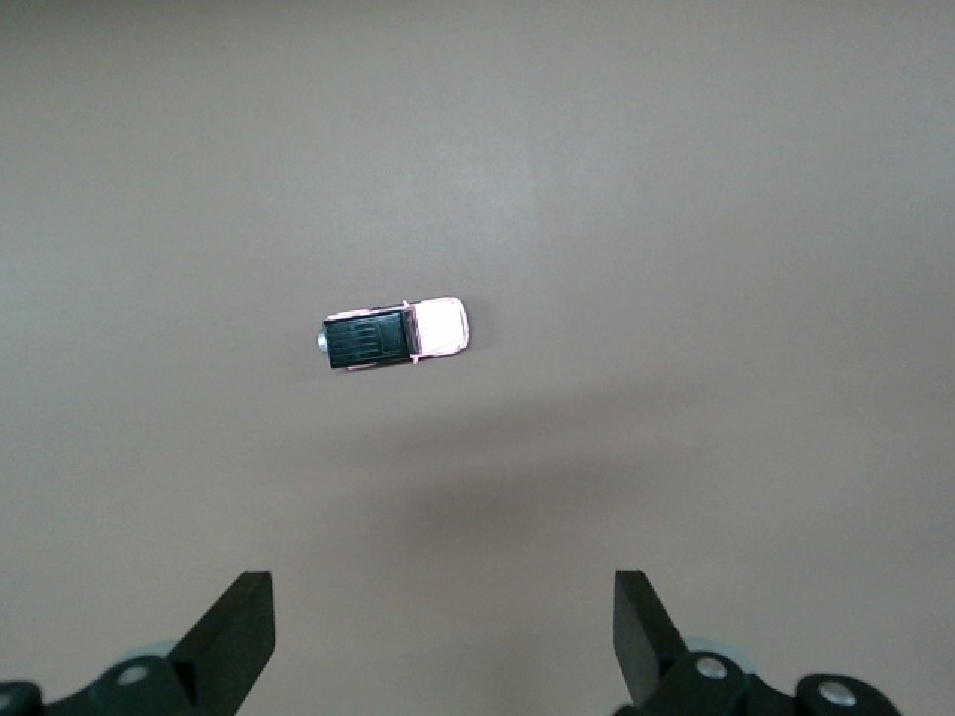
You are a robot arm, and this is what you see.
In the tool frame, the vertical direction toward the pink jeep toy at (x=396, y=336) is up.
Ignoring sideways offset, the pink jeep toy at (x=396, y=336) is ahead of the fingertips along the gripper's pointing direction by 34.3cm.
